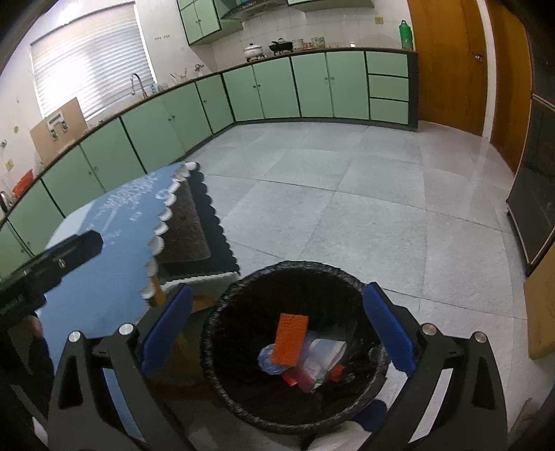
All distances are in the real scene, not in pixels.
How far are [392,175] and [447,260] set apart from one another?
62.0 centimetres

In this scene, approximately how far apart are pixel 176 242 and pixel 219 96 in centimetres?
219.2

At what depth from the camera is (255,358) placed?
17.71 inches

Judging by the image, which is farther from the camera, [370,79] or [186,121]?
[186,121]

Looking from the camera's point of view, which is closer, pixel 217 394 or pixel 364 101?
pixel 217 394

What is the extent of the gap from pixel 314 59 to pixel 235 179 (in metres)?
1.359

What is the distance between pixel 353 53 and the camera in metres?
1.271

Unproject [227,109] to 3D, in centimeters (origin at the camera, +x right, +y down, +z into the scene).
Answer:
(-62.4, -144.7, 226.7)

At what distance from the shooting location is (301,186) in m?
1.159

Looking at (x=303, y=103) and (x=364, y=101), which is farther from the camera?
(x=303, y=103)

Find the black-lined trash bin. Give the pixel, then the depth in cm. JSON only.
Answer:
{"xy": [222, 333], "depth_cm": 37.8}

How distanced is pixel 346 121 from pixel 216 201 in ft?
4.722

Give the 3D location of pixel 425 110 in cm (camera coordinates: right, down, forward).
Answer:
(157.6, -125.2, 162.3)

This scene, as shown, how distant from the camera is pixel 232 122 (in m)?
2.402

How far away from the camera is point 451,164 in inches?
42.18

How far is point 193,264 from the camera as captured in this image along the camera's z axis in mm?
705

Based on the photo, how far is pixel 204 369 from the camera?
11.77 inches

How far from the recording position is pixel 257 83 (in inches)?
75.37
